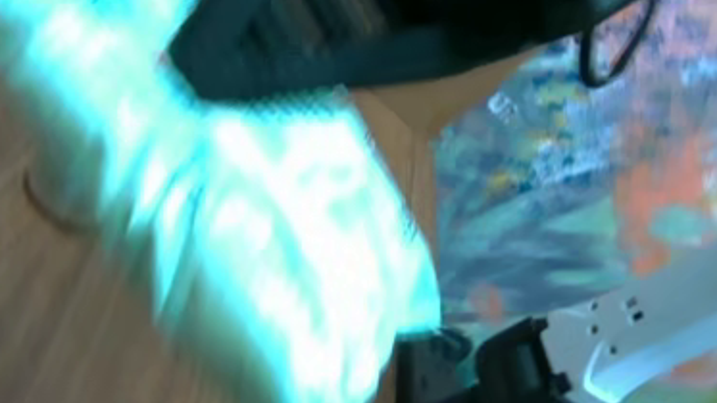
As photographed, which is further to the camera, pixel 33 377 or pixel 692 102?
pixel 692 102

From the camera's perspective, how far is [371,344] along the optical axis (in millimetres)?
131

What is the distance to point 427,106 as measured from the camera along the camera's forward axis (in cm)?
92.2

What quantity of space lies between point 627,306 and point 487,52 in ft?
1.03

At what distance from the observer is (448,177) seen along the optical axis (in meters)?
1.00

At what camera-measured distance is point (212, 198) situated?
12.0cm

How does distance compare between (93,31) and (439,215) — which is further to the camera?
(439,215)

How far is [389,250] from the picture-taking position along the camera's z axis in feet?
0.46

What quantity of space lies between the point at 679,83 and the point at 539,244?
13.24 inches

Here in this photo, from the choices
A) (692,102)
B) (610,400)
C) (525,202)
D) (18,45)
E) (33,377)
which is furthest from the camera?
(525,202)

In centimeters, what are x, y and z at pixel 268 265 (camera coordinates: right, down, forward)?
(-1.7, 1.2, 11.9)

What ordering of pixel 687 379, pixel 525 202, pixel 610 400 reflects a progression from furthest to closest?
pixel 687 379 → pixel 525 202 → pixel 610 400

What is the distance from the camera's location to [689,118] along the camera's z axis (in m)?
0.92

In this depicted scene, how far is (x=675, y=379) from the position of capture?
3.883 feet

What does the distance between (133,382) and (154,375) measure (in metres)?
0.02

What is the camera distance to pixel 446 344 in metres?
0.61

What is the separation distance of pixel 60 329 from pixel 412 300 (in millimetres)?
312

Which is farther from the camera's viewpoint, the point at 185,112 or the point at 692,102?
the point at 692,102

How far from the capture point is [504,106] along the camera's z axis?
92.6 cm

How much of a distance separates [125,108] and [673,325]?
0.36 meters

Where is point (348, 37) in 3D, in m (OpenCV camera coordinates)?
(-0.002, -0.037, 0.142)

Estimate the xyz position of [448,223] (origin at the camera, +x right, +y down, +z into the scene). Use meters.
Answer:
(0.153, 0.038, 1.058)

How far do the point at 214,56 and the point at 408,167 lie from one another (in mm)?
727
